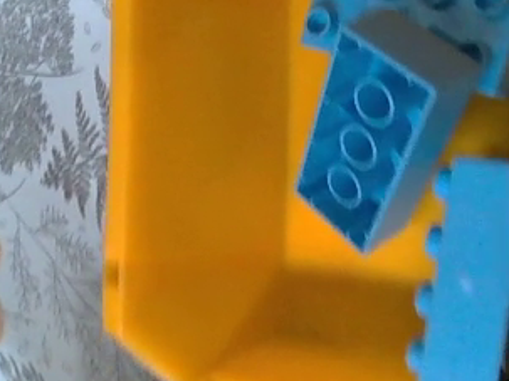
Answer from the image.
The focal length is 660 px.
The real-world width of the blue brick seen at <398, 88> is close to 3.5 centimetres.
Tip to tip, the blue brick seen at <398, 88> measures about 6.2 centimetres.
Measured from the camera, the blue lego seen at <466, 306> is 16.2 centimetres away.
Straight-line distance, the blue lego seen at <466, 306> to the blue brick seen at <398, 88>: 5.7 centimetres.
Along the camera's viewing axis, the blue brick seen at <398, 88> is 16.9 centimetres out.
